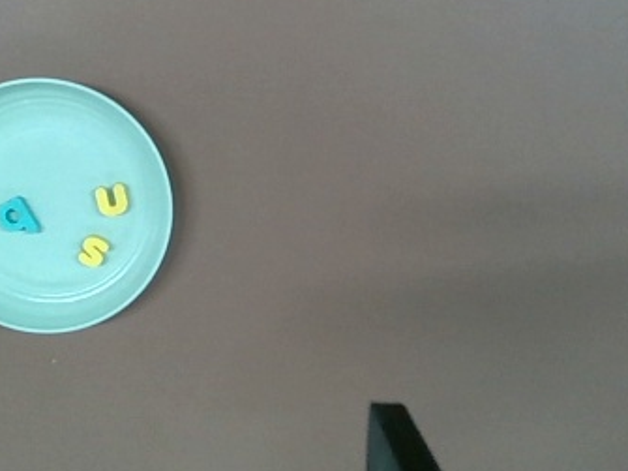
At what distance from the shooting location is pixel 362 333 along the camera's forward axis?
613mm

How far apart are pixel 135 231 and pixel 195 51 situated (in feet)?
0.484

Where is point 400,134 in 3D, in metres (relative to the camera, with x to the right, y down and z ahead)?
(0.066, -0.080, 0.575)

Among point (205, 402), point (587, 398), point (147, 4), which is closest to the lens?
point (147, 4)

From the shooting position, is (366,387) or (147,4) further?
(366,387)

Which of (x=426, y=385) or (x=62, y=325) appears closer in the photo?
(x=62, y=325)

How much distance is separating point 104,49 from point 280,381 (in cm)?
30.4

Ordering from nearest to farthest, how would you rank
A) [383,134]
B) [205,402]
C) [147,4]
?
[147,4] → [383,134] → [205,402]

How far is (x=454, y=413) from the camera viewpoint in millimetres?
642

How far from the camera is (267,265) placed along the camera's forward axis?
588 millimetres

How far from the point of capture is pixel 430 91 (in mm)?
569

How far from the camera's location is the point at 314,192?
0.578 metres

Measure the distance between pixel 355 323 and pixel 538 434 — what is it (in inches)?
7.27

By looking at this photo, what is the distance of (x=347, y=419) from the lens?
0.632 metres

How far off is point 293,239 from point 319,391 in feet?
0.431

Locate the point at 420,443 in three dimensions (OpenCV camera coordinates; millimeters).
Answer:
(18, 37, 138)

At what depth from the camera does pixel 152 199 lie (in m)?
0.548

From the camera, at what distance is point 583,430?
66.1 cm

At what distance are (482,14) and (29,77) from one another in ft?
1.150

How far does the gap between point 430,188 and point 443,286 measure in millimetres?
81

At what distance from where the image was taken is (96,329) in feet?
1.916

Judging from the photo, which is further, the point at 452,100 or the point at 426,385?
the point at 426,385

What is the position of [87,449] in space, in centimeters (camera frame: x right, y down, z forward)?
(-19.1, 18.0, 61.0)
